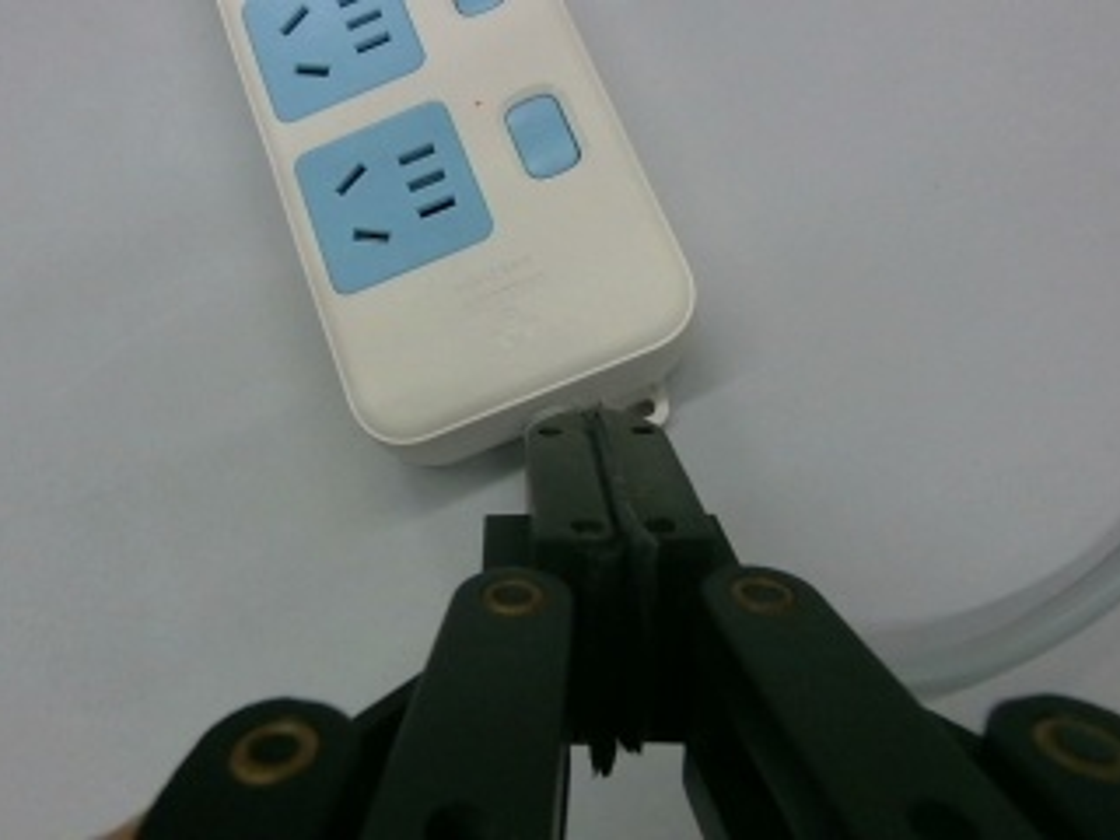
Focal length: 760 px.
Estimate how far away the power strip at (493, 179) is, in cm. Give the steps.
True size ≈ 6.9 cm
Opposite edges: (299, 243), (625, 136)
Apparent size = √((625 - 299)² + (243 - 136)²) = 343 px
Distance = focal length × true size / apparent size = 760 × 6.9 / 343 = 15.3 cm
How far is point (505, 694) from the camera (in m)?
0.059
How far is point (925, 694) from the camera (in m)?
0.152
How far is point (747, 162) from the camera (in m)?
0.179
